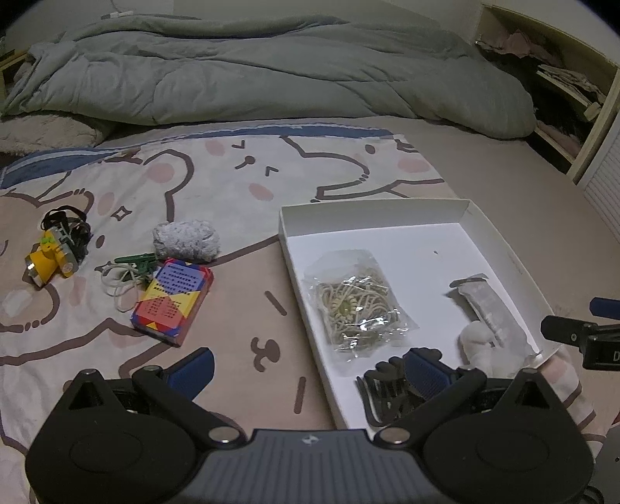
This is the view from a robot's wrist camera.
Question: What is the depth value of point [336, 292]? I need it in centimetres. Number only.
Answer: 29.0

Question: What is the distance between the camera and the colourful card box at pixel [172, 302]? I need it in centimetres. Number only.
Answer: 26.8

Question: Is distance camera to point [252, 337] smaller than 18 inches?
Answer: Yes

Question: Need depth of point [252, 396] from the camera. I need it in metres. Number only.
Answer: 0.241

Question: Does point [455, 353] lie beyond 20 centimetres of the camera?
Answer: Yes

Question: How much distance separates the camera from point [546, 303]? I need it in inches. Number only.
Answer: 11.5

